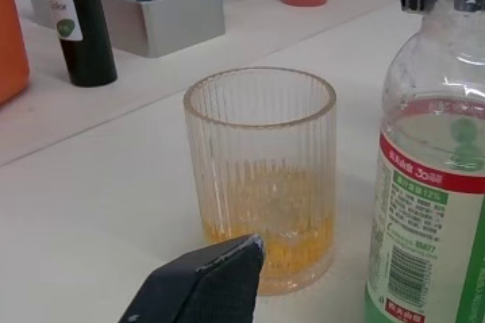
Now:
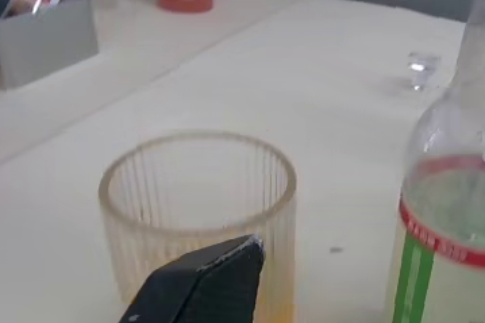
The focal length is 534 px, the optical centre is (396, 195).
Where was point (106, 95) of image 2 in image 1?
[223, 67]
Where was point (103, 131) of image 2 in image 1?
hidden
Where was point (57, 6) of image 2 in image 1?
out of view
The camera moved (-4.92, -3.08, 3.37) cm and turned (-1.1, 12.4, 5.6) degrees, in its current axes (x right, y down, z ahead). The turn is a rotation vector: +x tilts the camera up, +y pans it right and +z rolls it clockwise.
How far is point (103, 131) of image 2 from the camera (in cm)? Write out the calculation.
Match in image 1: hidden, so can't triangulate
Estimated depth ≈ 38.7 cm
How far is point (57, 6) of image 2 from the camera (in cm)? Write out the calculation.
Match in image 1: out of view, so can't triangulate
Estimated depth ≈ 44.7 cm
